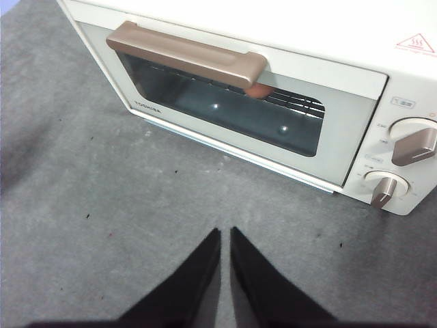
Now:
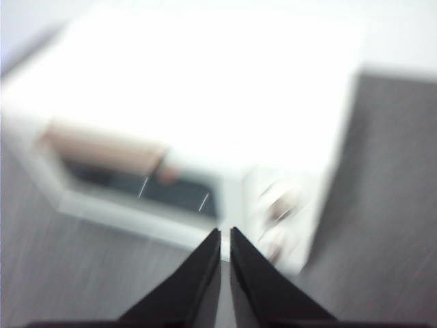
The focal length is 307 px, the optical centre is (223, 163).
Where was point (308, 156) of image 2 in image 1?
out of view
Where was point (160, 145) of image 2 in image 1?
[263, 46]
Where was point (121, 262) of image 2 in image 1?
[194, 176]
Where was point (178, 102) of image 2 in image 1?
out of view
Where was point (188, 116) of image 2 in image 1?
[305, 6]
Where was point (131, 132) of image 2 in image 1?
[229, 25]
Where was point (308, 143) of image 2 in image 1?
out of view
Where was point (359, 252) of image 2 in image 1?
out of view
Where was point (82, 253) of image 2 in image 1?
[155, 162]
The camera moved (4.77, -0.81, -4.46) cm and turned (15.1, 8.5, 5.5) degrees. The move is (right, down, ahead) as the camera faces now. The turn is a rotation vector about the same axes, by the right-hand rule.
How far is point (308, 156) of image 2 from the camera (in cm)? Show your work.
Match in image 1: out of view, so can't triangulate
Depth by eye ≈ 24.3 cm
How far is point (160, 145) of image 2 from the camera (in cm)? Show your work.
Match in image 1: (263, 46)
Lens distortion: small
Corrected for the turn = (263, 46) rotated by (-15.1, -8.5, -5.5) degrees = (209, 132)
Parallax in x = 209 − 160 = 49 px
Pixels from centre = 209 − 223 = -14 px
Depth = (focal length × move right − pixels from centre × move ahead) ÷ parallax = (307 × 4.77 − (-14) × (-4.46)) ÷ 49 = (1464.39 − 62.44) ÷ 49 = 1401.95 ÷ 49 = 28.6 cm
